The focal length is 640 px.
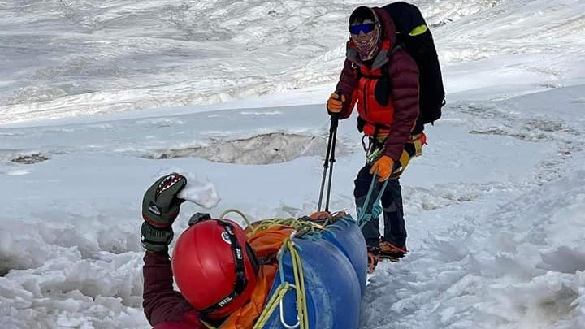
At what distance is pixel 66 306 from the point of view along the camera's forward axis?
3580 mm

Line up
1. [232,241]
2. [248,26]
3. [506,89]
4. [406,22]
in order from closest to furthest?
[232,241], [406,22], [506,89], [248,26]

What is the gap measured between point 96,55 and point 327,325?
2357cm

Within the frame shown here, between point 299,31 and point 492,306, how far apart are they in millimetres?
27551

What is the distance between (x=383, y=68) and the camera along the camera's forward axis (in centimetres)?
379

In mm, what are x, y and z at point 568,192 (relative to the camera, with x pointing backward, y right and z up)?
(-2947, 1274, -128)

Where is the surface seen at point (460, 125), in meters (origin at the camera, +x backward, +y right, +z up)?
(-8.36, 2.20, 0.51)

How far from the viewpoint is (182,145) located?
25.2 ft

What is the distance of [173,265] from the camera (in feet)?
7.15

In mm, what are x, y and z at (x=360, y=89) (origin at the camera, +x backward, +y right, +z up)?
(-3990, 424, 467)

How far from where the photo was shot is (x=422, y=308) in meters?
2.78

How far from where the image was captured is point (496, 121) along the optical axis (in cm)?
844

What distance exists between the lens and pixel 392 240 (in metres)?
4.51

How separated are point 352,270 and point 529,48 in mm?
13737

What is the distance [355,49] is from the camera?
12.7 ft

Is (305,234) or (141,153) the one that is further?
(141,153)

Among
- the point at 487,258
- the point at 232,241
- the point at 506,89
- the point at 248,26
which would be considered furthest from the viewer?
the point at 248,26

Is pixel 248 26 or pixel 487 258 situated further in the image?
pixel 248 26

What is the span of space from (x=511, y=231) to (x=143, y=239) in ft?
5.32

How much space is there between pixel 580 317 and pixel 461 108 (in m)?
7.46

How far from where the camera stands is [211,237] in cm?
212

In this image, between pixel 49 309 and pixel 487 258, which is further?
pixel 49 309

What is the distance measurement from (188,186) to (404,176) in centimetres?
443
